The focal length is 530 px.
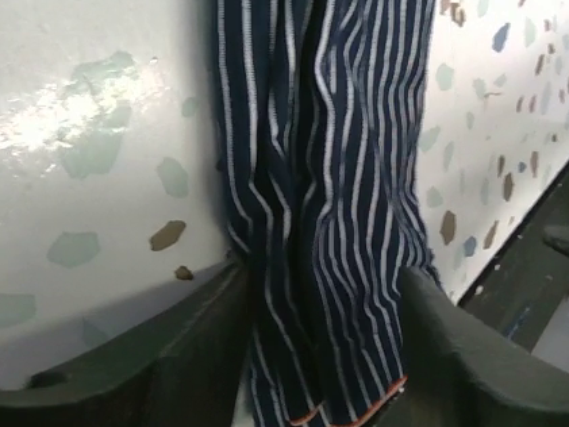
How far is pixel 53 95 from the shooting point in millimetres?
108

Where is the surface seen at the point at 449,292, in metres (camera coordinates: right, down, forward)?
(0.085, 0.041, 0.265)

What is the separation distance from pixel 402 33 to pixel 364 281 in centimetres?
7.8

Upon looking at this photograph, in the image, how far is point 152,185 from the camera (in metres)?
0.129

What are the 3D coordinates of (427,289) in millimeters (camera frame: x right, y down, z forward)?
(32, 17, 117)

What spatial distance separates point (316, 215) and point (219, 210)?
2.7cm

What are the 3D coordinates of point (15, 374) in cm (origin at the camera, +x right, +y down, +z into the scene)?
(-5.5, 3.3, 11.7)

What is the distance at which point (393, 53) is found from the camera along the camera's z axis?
158mm

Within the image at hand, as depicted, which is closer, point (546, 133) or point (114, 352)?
point (114, 352)

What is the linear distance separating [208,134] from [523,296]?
0.288 meters

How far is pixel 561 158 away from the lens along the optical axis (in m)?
0.354

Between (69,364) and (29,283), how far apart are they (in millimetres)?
36

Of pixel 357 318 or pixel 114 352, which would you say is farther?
pixel 357 318

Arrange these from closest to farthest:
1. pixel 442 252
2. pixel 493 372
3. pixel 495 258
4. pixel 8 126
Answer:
pixel 493 372 → pixel 8 126 → pixel 442 252 → pixel 495 258

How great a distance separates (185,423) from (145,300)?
0.049 meters

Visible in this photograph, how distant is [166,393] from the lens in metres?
0.083

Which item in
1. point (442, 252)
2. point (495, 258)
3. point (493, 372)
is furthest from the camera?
point (495, 258)

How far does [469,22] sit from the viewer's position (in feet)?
0.719

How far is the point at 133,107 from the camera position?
12.1 cm

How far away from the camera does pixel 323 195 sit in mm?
136

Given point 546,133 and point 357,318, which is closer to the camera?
point 357,318

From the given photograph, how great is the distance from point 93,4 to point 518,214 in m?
0.279

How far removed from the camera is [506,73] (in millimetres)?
257
